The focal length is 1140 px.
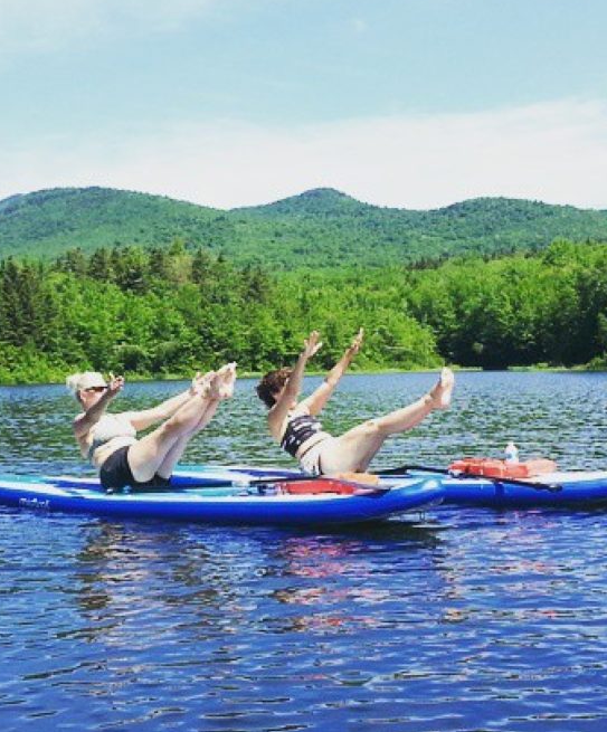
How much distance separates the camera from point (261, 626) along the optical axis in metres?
10.3

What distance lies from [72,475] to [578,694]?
16.2 m

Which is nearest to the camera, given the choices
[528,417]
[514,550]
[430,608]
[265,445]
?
[430,608]

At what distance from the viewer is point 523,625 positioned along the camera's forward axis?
10.1 metres

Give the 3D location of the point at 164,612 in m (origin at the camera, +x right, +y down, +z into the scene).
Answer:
(-1.34, 2.39, 10.93)

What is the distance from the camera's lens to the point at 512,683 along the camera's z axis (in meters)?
8.34

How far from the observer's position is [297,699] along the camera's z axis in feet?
26.5

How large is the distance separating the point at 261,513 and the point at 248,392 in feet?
191

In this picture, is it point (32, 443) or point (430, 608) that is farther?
point (32, 443)

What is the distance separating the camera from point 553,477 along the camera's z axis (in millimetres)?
18036

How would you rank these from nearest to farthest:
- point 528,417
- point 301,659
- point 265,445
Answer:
point 301,659 < point 265,445 < point 528,417

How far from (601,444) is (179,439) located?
50.0 ft

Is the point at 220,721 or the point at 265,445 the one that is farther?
the point at 265,445

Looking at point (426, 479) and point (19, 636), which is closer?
point (19, 636)

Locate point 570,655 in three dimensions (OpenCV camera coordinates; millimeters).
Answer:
(2112, 2295, 9054)

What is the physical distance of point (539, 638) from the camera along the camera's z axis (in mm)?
9596

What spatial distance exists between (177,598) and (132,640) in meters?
1.75

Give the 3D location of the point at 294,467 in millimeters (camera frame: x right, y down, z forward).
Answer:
(-195, 2190, 24362)

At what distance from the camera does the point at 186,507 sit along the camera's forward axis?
1678 centimetres

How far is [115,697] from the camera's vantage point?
819 cm

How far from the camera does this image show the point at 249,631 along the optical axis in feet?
33.2

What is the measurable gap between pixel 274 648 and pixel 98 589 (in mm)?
3216

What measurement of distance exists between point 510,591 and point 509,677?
311 cm
